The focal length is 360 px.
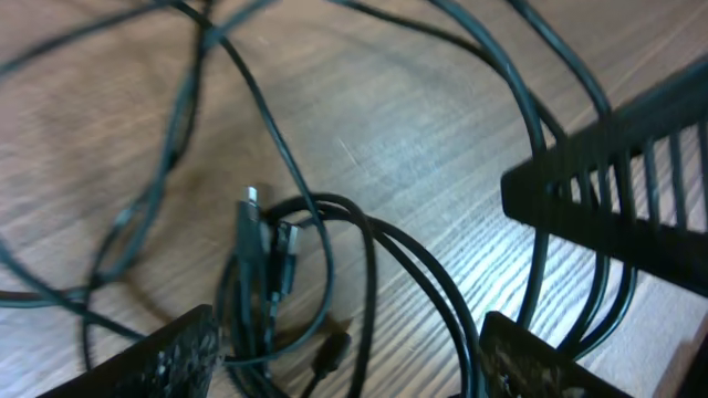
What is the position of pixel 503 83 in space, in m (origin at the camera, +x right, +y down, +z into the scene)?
(0.103, -0.081, 0.247)

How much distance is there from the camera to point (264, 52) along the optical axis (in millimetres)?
180

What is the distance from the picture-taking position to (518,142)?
0.803 ft

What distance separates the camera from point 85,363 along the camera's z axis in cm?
13.4

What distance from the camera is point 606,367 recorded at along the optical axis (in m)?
0.250

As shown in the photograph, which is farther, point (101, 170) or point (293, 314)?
point (293, 314)

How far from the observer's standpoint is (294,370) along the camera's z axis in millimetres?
164

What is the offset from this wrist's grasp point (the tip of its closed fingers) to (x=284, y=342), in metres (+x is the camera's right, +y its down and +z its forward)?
(-0.031, 0.031, 0.069)

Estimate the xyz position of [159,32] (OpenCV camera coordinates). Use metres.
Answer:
(-0.088, -0.076, 0.161)

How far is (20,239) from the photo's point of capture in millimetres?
131

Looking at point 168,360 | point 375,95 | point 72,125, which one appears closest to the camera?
point 168,360

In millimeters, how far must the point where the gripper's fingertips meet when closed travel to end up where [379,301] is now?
94

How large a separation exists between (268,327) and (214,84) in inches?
4.50

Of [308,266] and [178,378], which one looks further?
[308,266]

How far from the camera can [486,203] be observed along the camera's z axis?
0.738 ft

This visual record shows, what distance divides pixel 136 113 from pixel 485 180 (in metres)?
0.193

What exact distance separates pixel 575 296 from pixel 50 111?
0.311 metres

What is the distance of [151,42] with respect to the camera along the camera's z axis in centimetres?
15.9

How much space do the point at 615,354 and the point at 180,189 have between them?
305 mm

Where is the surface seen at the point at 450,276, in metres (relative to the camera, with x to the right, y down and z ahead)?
(0.055, 0.044, 0.206)

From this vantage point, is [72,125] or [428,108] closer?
[72,125]

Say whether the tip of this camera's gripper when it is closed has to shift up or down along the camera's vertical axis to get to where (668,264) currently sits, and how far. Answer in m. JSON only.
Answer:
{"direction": "up", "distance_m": 0.019}

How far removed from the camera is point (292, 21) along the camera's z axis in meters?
0.189

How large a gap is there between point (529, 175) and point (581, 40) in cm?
25.8

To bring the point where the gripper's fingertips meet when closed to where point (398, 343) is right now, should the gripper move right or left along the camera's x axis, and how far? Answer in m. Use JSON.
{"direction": "right", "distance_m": 0.024}

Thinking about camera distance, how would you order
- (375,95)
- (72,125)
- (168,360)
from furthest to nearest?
1. (375,95)
2. (72,125)
3. (168,360)

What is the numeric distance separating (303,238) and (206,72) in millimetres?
90
